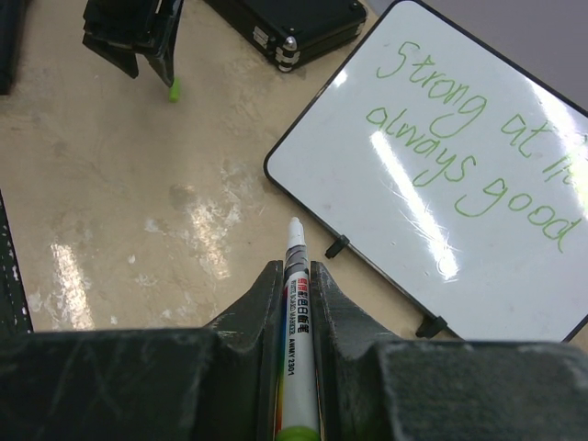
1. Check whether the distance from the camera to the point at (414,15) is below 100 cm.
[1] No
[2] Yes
2
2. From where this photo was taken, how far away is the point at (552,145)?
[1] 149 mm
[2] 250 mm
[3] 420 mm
3
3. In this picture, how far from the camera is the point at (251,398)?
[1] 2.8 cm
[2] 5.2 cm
2
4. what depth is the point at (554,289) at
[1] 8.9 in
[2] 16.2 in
2
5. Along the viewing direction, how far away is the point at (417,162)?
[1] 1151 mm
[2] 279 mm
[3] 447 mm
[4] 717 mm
3
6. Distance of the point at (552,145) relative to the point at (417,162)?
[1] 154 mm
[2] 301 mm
1
